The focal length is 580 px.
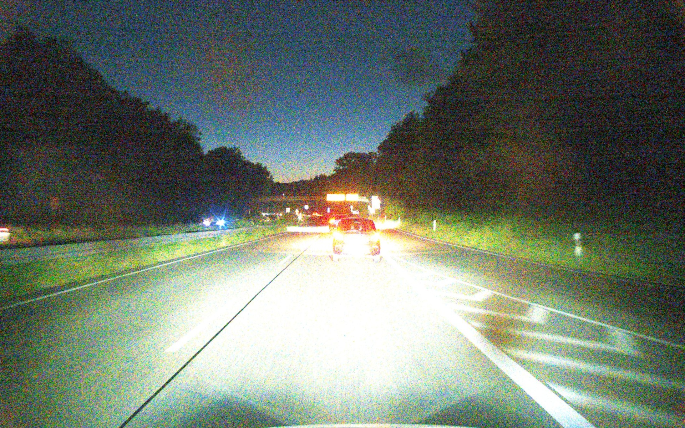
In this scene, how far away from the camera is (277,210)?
79.6 metres

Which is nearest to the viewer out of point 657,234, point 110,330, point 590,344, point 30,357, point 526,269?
point 30,357

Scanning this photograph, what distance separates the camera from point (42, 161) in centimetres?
5157

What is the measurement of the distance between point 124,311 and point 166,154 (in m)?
72.6

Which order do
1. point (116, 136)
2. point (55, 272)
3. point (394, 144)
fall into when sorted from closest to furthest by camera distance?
point (55, 272)
point (116, 136)
point (394, 144)

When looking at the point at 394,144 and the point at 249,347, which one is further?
the point at 394,144

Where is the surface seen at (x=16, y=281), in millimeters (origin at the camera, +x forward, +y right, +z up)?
(11263, -6478, -1322)

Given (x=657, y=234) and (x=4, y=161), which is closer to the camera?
(x=657, y=234)

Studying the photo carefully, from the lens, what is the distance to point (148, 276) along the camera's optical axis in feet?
47.5

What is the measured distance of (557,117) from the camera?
21.9 metres

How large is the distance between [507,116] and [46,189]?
42.1 metres

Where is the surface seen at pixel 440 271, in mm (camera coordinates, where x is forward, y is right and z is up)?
(16845, 2709, -1703)

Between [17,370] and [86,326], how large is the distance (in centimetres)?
228

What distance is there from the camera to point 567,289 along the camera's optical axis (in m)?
12.9

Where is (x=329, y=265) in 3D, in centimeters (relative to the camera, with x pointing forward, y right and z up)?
(1823, -60, -166)

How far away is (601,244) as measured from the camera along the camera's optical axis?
21.0 metres

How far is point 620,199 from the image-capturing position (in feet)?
73.3

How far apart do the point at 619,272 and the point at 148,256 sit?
47.2 ft

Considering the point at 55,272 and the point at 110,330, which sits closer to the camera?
the point at 110,330

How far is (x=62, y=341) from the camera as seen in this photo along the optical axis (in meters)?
6.99

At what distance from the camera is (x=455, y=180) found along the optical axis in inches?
1633

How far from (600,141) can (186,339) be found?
19161 millimetres

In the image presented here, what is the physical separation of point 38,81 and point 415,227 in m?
33.2
